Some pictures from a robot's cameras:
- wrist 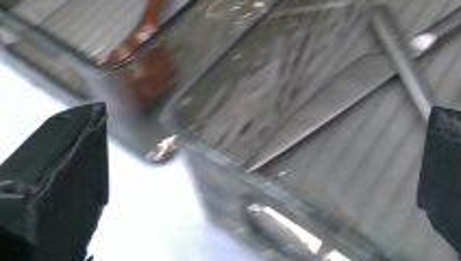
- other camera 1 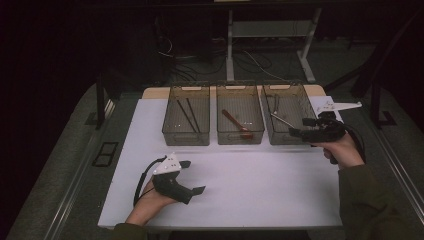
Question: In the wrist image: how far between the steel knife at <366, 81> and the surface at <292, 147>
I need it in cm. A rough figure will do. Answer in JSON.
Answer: {"value_cm": 6}

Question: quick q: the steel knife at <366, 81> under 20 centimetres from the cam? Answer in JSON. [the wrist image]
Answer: {"value": false}

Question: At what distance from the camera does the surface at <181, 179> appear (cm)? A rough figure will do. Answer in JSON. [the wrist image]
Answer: {"value_cm": 24}

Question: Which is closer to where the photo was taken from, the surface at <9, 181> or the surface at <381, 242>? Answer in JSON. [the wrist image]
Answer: {"value": "surface at <9, 181>"}

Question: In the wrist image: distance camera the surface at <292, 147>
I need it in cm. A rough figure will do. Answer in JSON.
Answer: {"value_cm": 24}

